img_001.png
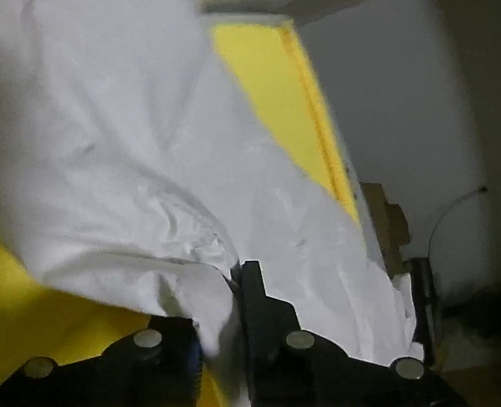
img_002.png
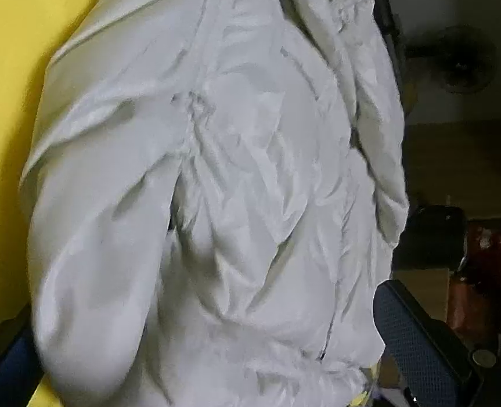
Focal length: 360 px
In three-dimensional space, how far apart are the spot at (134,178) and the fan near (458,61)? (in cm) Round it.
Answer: 209 cm
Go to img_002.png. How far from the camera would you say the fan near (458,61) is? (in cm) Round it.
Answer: 163 cm
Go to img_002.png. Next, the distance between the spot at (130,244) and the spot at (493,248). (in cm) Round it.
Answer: 224 cm
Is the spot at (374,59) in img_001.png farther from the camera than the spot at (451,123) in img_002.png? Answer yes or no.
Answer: no
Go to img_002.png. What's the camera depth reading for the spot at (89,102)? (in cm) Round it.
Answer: 10 cm
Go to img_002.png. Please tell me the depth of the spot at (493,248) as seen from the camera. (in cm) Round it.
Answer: 176 cm
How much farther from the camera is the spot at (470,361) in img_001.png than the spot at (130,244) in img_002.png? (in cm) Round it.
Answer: 206 cm
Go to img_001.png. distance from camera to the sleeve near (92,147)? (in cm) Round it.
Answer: 10 cm
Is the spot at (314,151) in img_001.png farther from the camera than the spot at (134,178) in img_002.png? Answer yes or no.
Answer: yes
